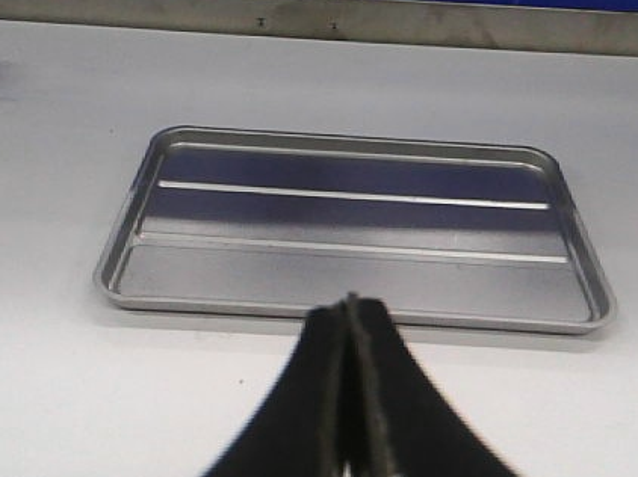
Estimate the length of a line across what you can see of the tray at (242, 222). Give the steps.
True size ≈ 23.8 cm
Edge pixels: (120, 215), (588, 243)
Size in the image = √((588 - 120)² + (243 - 215)²) = 469 px
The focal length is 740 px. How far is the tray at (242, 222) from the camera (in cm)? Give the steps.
Distance from the camera = focal length × true size / size in the image = 740 × 23.8 / 469 = 37.6 cm
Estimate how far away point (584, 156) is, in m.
0.466
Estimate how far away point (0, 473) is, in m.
0.267
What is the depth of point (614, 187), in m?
0.438
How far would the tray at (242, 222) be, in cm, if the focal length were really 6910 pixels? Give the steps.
Distance from the camera = focal length × true size / size in the image = 6910 × 23.8 / 469 = 350.7 cm
